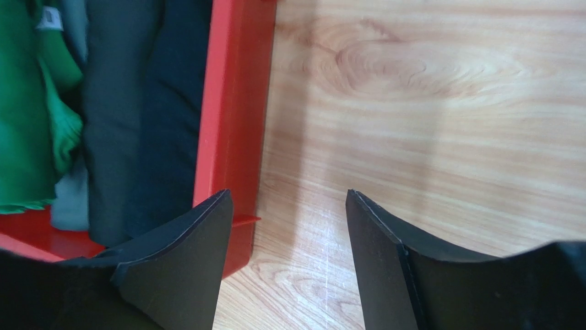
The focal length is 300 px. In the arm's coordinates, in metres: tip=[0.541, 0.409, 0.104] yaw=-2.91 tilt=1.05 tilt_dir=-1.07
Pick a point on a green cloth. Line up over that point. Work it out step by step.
Green cloth: pixel (39, 123)
Where the gripper would land: (333, 197)
Offset right in the picture ≈ -0.247 m
Offset up in the picture ≈ 0.068 m
Picture right, in the arm's axes = (cos(yaw), sin(yaw)) = (cos(-2.91), sin(-2.91)) = (-0.973, -0.230)
Picture up, in the arm's axes = (-sin(yaw), cos(yaw)) = (0.230, -0.973)
Move = offset right × picture right + offset up × picture up = -0.247 × (-0.973, -0.230) + 0.068 × (0.230, -0.973) = (0.256, -0.009) m
New position = tip + move = (0.541, 0.409) + (0.256, -0.009) = (0.797, 0.400) m
Distance to move = √(0.256² + (-0.009)²) = 0.256 m
Lined up to begin with (within 0.02 m)? 0.256 ≥ 0.02, so no
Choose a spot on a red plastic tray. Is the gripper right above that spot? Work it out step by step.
Red plastic tray: pixel (230, 113)
Where the gripper would land: (333, 197)
Offset right in the picture ≈ -0.050 m
Offset up in the picture ≈ 0.055 m
Picture right, in the arm's axes = (cos(yaw), sin(yaw)) = (cos(-2.91), sin(-2.91)) = (-0.973, -0.230)
Picture up, in the arm's axes = (-sin(yaw), cos(yaw)) = (0.230, -0.973)
Move = offset right × picture right + offset up × picture up = -0.050 × (-0.973, -0.230) + 0.055 × (0.230, -0.973) = (0.061, -0.042) m
New position = tip + move = (0.541, 0.409) + (0.061, -0.042) = (0.602, 0.367) m
Distance to move = √(0.061² + (-0.042)²) = 0.074 m
Lined up (within 0.02 m)? 0.074 ≥ 0.02, so no
